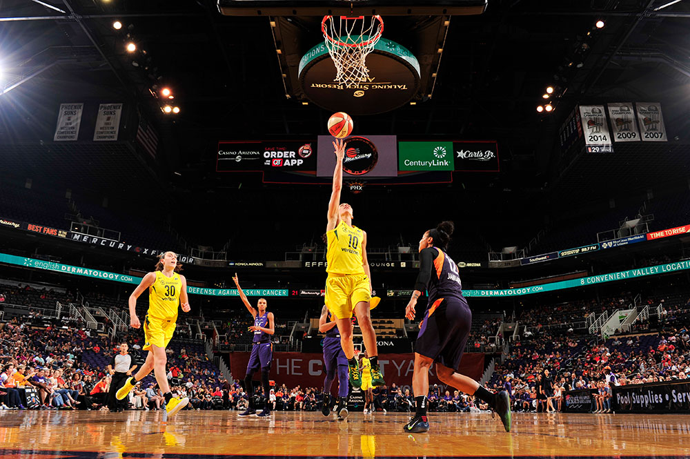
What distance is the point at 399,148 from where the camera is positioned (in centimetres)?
2408

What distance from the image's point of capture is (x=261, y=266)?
106ft

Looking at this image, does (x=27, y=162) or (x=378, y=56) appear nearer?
(x=378, y=56)

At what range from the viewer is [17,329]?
20531 millimetres

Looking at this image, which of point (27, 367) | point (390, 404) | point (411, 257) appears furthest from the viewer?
point (411, 257)

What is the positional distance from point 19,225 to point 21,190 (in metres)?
4.17

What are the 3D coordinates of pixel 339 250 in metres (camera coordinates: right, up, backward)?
(-0.06, -0.25, -5.61)

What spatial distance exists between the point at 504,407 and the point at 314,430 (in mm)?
1932

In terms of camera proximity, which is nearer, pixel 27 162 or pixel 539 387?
pixel 539 387

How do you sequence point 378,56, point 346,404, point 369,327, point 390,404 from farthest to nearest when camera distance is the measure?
point 390,404 → point 378,56 → point 346,404 → point 369,327

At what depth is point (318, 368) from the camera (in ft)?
82.8

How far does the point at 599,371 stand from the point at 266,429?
19.2 meters

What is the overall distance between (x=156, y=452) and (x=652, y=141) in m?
25.0

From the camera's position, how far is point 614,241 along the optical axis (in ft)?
91.6

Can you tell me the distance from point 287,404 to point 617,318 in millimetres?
19247

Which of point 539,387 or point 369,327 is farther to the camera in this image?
point 539,387

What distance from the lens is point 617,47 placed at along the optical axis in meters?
18.5

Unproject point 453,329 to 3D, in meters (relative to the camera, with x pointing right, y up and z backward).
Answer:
(1.02, -0.94, -4.41)

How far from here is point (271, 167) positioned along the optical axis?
950 inches

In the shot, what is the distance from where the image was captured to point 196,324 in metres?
30.6

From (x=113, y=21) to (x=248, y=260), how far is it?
1860cm

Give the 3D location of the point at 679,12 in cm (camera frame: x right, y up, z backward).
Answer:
(1137, 740, -1598)

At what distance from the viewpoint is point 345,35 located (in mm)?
13352
